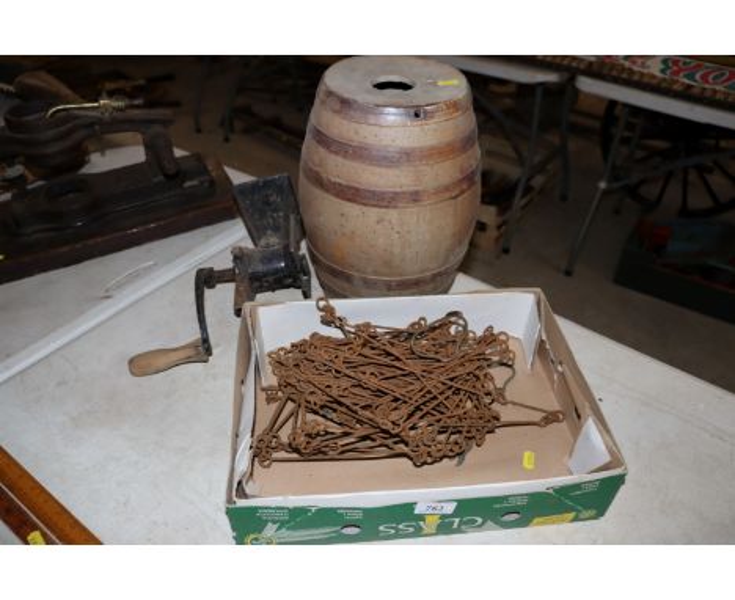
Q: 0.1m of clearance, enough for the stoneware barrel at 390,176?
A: no
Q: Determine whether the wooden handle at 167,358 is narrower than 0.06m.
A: yes
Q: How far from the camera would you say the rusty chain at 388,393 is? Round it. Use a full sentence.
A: From the lens, the rusty chain at 388,393 is about 1.2m away.
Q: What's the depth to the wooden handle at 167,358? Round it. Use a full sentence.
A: From the lens, the wooden handle at 167,358 is about 1.3m away.
